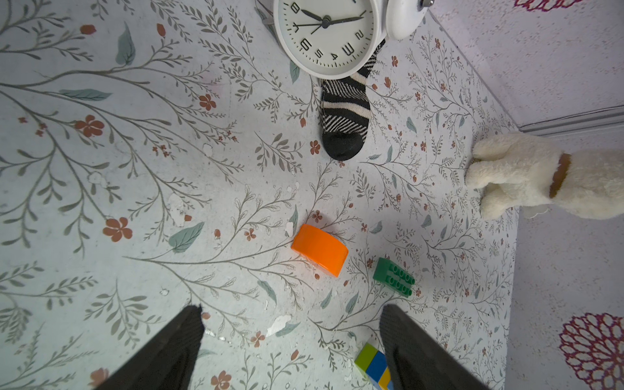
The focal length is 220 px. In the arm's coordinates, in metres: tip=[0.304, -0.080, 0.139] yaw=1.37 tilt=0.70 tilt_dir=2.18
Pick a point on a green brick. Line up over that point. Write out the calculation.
Green brick: at (391, 275)
Going straight down, the gripper lands at: (227, 251)
Offset right in the image ≈ 0.221 m
Offset up in the image ≈ -0.055 m
Image right, in the arm's axes = (cos(yaw), sin(yaw)) = (cos(1.37), sin(1.37)) = (0.199, 0.980)
Image up, in the arm's axes = (-sin(yaw), cos(yaw)) = (-0.980, 0.199)
Move = offset right * image right + offset up * image up = 0.221 * (0.199, 0.980) + (-0.055) * (-0.980, 0.199) = (0.098, 0.206) m
Target = tip + move = (0.304, -0.080) + (0.098, 0.206) = (0.402, 0.126) m
Length of the move = sqrt(0.098^2 + 0.206^2) = 0.228 m
Lined up already (within 0.02 m)? 0.228 >= 0.02, so no
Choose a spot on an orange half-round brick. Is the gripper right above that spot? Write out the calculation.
Orange half-round brick: at (317, 245)
Going straight down, the gripper lands at: (227, 251)
Offset right in the image ≈ 0.086 m
Offset up in the image ≈ 0.001 m
Image right, in the arm's axes = (cos(yaw), sin(yaw)) = (cos(1.37), sin(1.37)) = (0.199, 0.980)
Image up, in the arm's axes = (-sin(yaw), cos(yaw)) = (-0.980, 0.199)
Move = offset right * image right + offset up * image up = 0.086 * (0.199, 0.980) + 0.001 * (-0.980, 0.199) = (0.016, 0.084) m
Target = tip + move = (0.304, -0.080) + (0.016, 0.084) = (0.320, 0.004) m
Length of the move = sqrt(0.016^2 + 0.084^2) = 0.086 m
Lined up (within 0.02 m)? 0.086 >= 0.02, so no
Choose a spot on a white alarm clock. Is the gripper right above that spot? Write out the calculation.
White alarm clock: at (330, 33)
Going straight down, the gripper lands at: (227, 251)
Offset right in the image ≈ 0.083 m
Offset up in the image ≈ 0.197 m
Image right, in the arm's axes = (cos(yaw), sin(yaw)) = (cos(1.37), sin(1.37)) = (0.199, 0.980)
Image up, in the arm's axes = (-sin(yaw), cos(yaw)) = (-0.980, 0.199)
Move = offset right * image right + offset up * image up = 0.083 * (0.199, 0.980) + 0.197 * (-0.980, 0.199) = (-0.177, 0.121) m
Target = tip + move = (0.304, -0.080) + (-0.177, 0.121) = (0.127, 0.041) m
Length of the move = sqrt((-0.177)^2 + 0.121^2) = 0.214 m
Lined up (within 0.02 m)? 0.214 >= 0.02, so no
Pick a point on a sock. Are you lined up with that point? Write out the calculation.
Sock: at (345, 106)
Going straight down, the gripper lands at: (227, 251)
Offset right in the image ≈ 0.141 m
Offset up in the image ≈ 0.156 m
Image right, in the arm's axes = (cos(yaw), sin(yaw)) = (cos(1.37), sin(1.37)) = (0.199, 0.980)
Image up, in the arm's axes = (-sin(yaw), cos(yaw)) = (-0.980, 0.199)
Move = offset right * image right + offset up * image up = 0.141 * (0.199, 0.980) + 0.156 * (-0.980, 0.199) = (-0.125, 0.169) m
Target = tip + move = (0.304, -0.080) + (-0.125, 0.169) = (0.179, 0.089) m
Length of the move = sqrt((-0.125)^2 + 0.169^2) = 0.210 m
Lined up (within 0.02 m)? 0.210 >= 0.02, so no
